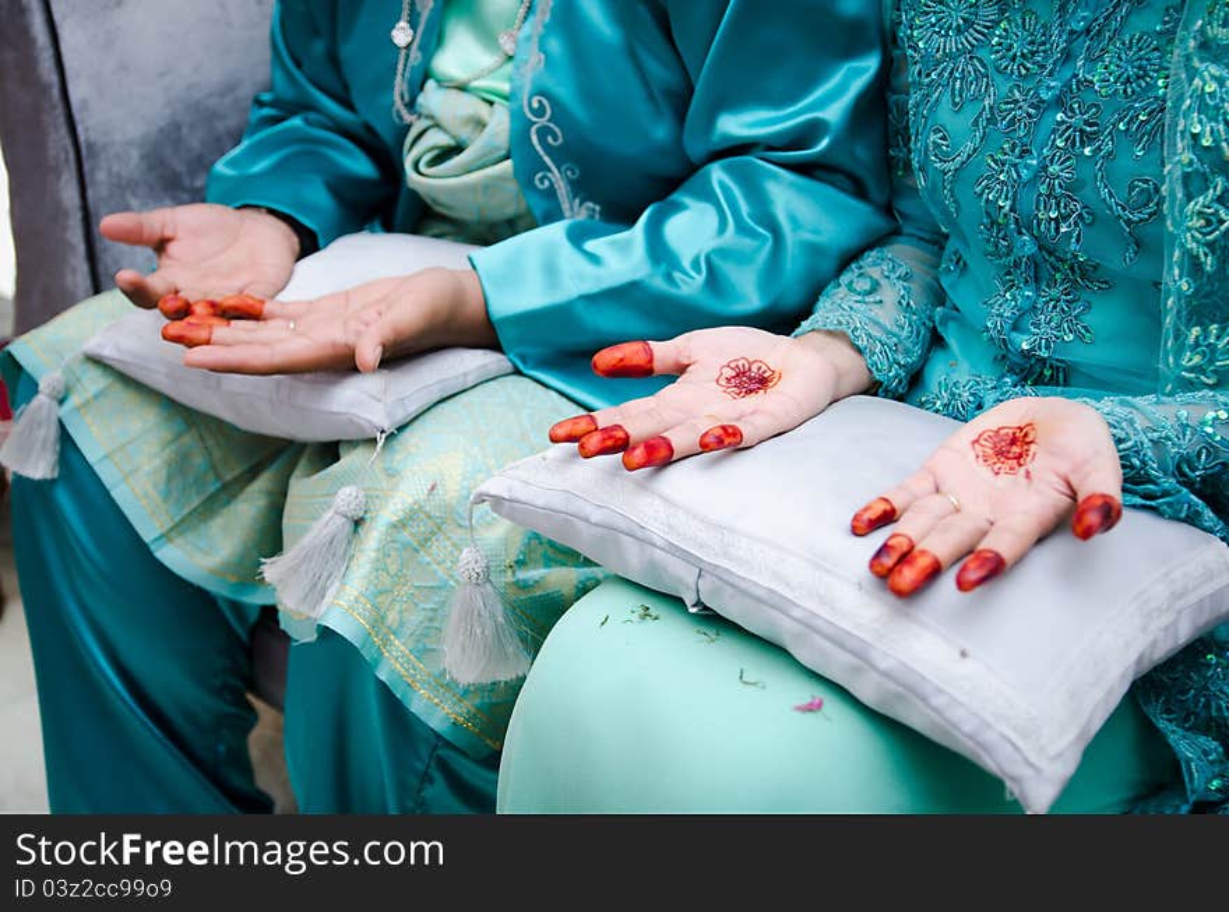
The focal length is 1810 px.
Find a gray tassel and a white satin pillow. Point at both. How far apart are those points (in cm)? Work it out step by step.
Gray tassel: pixel (481, 629), depth ≈ 115.8 cm
White satin pillow: pixel (313, 393), depth ≈ 125.9 cm
Offset across the image ≈ 19.8 cm
Depth offset = 125.9 - 115.8 = 10.1 cm
Distance = sqrt(offset across the image^2 + depth offset^2) = sqrt(19.8^2 + 10.1^2) = 22.2 cm
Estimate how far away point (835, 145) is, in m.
1.302
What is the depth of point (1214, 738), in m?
1.048
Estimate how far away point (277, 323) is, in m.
1.270
